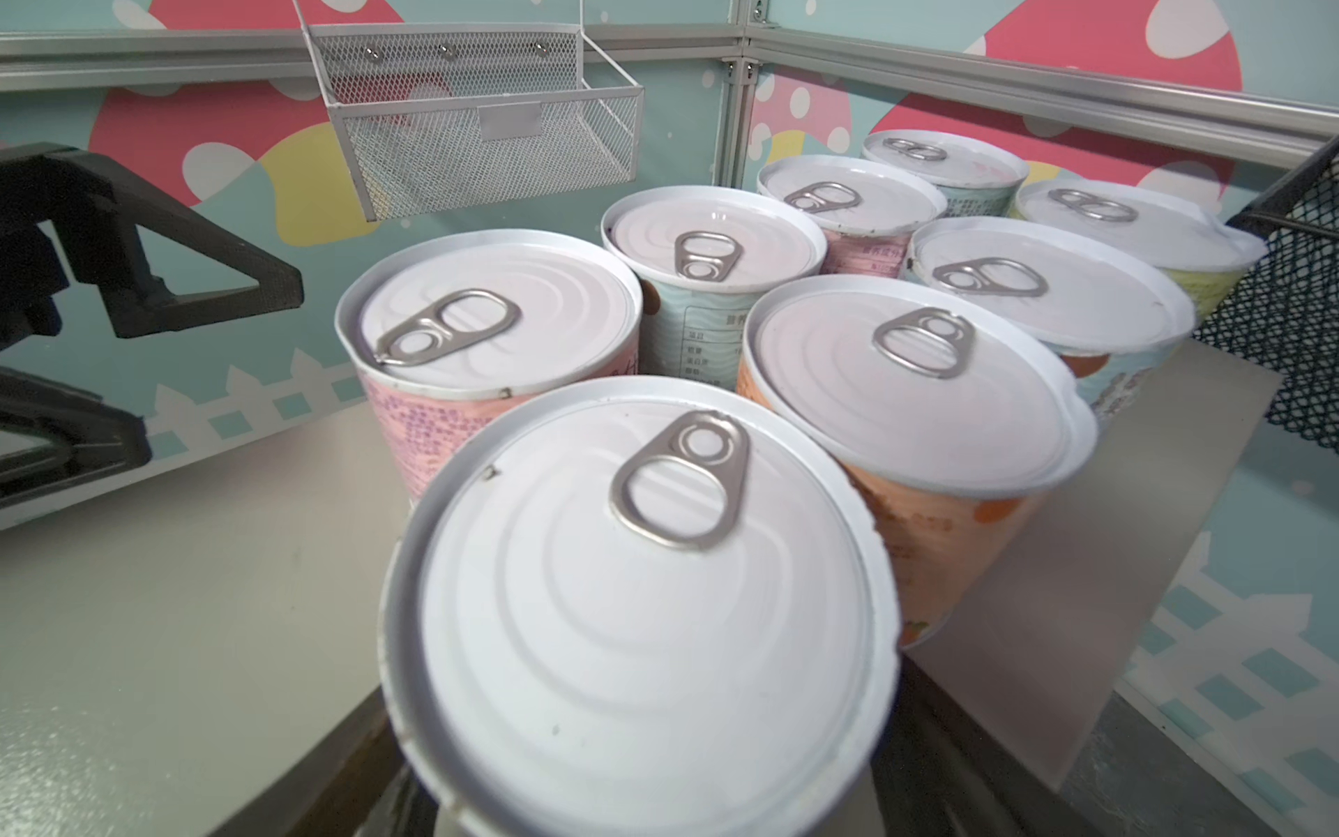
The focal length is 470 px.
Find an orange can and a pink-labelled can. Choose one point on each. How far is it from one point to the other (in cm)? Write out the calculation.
Orange can: pixel (946, 408), depth ≈ 9.9 cm
Pink-labelled can: pixel (485, 318), depth ≈ 11.7 cm
Gap across the image ≈ 10.6 cm
Depth gap = 11.7 - 9.9 = 1.8 cm
Straight-line distance = sqrt(gap across the image^2 + depth gap^2) = sqrt(10.6^2 + 1.8^2) = 10.8 cm
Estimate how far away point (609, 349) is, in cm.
10.9
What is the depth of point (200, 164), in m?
0.41
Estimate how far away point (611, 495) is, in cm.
7.8
